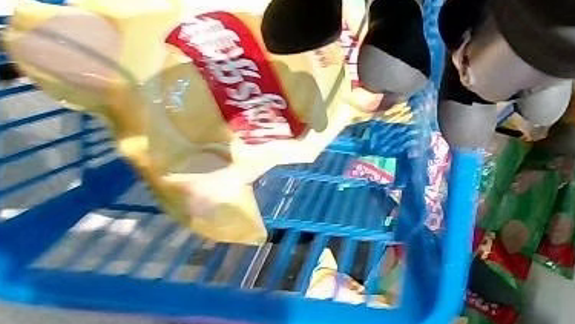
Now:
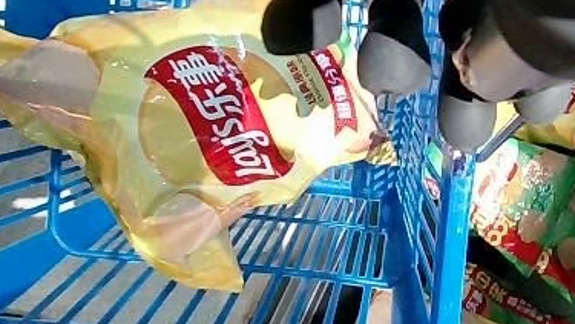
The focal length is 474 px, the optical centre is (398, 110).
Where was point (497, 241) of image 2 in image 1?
hidden
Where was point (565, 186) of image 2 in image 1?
[506, 167]
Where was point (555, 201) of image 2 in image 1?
[497, 183]
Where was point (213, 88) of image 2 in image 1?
moved
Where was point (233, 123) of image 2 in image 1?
moved
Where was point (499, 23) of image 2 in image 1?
on the gripper
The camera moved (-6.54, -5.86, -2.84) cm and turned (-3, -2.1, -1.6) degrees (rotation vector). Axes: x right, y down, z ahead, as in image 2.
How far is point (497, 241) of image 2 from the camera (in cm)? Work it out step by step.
Match in image 1: hidden, so can't triangulate
Depth by eye ~ 62.6 cm
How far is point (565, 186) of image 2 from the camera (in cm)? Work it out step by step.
Match in image 1: (506, 167)
Lens distortion: small
With the camera's turn undone = (506, 167) rotated by (3, 2.1, 1.6) degrees = (523, 146)
Parallax in x = 523 - 565 = -42 px
Pixels from centre = 523 - 398 = 125 px
Depth = (focal length * move right - pixels from centre * move ahead) / parallax = (474 * (-6.54) - 125 * (-2.84)) / (-42) = (-3099.96 - (-355)) / (-42) = -2744.96 / (-42) = 65.4 cm
